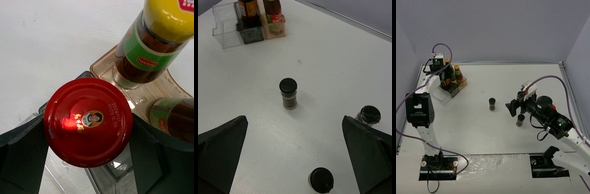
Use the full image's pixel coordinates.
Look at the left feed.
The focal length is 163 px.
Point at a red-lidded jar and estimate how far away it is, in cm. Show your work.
Pixel: (85, 115)
Opposite edges: (88, 78), (88, 167)
Span in pixels = 167 - 78 = 89 px
Real span ~ 6.3 cm
Depth = focal length * real span / span in pixels = 163 * 6.3 / 89 = 11.5 cm
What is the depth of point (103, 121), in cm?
11.6
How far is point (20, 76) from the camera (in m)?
0.267
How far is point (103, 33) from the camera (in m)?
0.260
